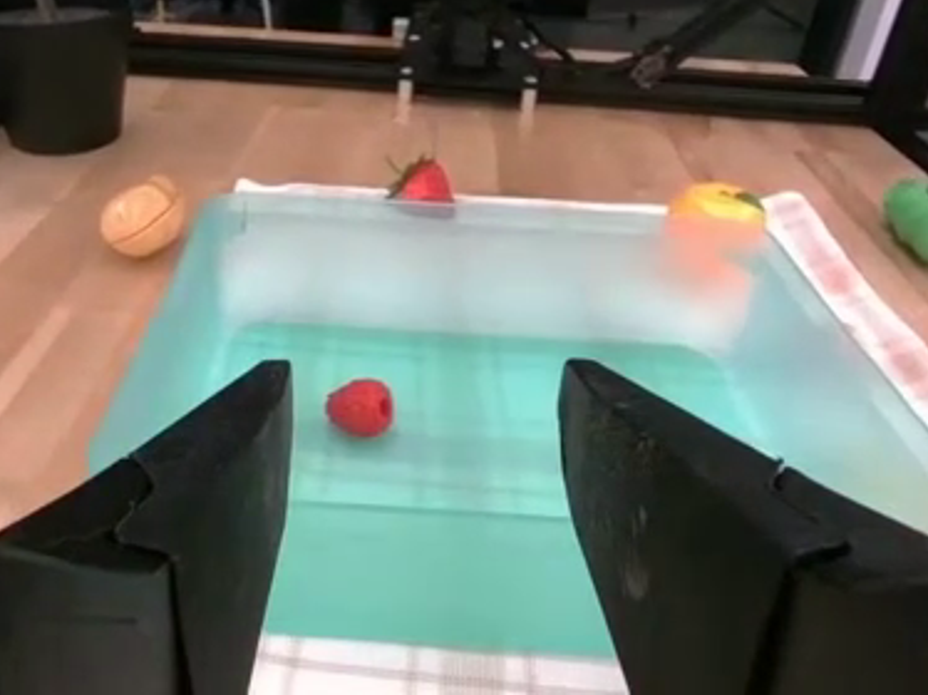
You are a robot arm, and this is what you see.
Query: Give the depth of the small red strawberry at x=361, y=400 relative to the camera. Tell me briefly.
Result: Depth: 0.323 m.
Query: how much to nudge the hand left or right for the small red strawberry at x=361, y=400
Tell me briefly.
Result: I'd say 0.008 m to the left.
